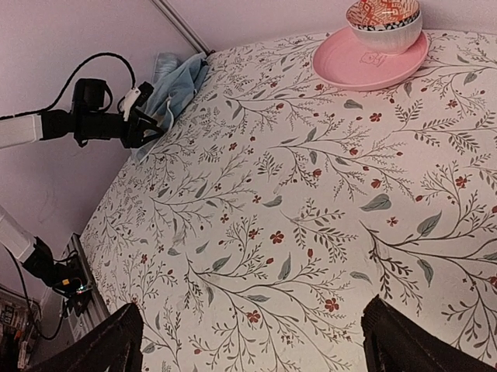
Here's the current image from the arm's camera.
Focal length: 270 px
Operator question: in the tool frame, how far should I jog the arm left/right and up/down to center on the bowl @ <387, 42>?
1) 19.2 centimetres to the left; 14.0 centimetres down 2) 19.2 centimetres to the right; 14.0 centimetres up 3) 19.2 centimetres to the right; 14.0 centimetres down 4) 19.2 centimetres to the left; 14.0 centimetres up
2
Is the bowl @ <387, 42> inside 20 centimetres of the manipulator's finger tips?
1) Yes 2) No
2
